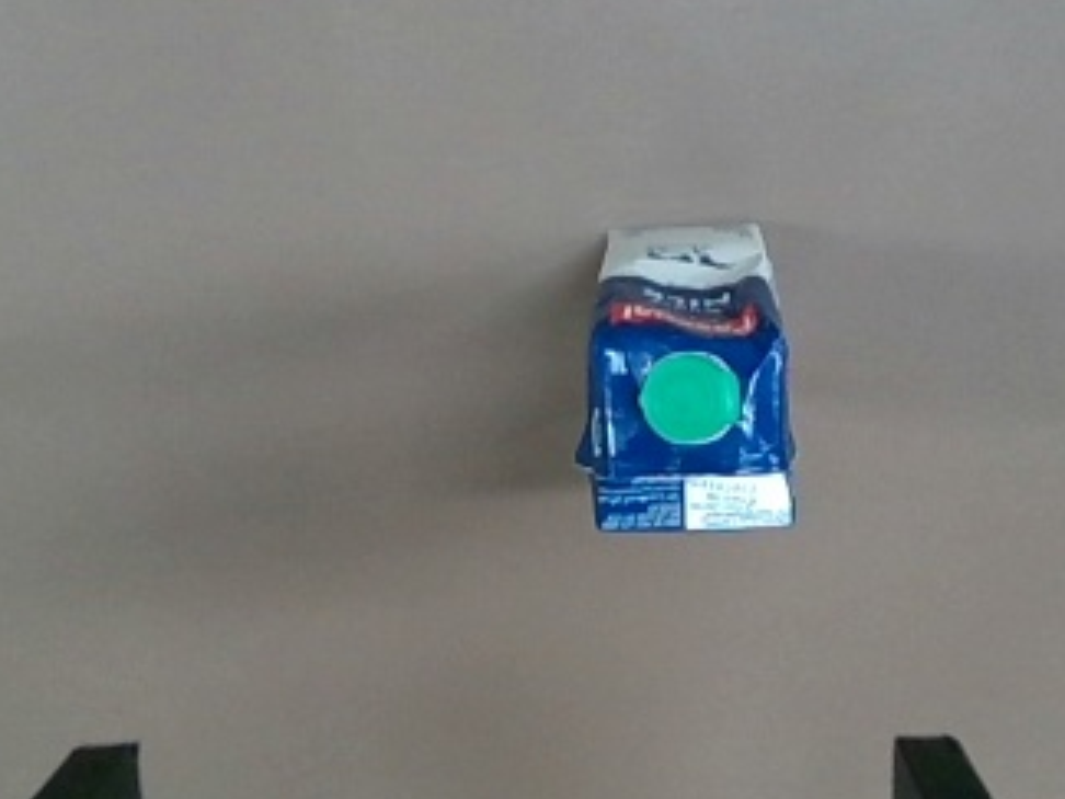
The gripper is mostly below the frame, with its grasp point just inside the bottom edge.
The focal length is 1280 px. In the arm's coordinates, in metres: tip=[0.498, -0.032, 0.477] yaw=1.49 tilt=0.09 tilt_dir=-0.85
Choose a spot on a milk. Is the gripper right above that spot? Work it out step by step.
Milk: at (688, 429)
Spot straight below the gripper: (616, 303)
Gap right in the picture ~ 0.027 m
Gap up in the picture ~ -0.036 m
Picture right, in the arm's axes = (cos(yaw), sin(yaw)) = (cos(1.49), sin(1.49)) = (0.081, 0.997)
Picture up, in the arm's axes = (-sin(yaw), cos(yaw)) = (-0.997, 0.081)
Move = gap right * picture right + gap up * picture up = 0.027 * (0.081, 0.997) + (-0.036) * (-0.997, 0.081) = (0.038, 0.024) m
Target = tip + move = (0.498, -0.032) + (0.038, 0.024) = (0.536, -0.008) m
Length of the move = sqrt(0.038**2 + 0.024**2) = 0.045 m
Lined up (within 0.02 m)? 0.045 >= 0.02, so no
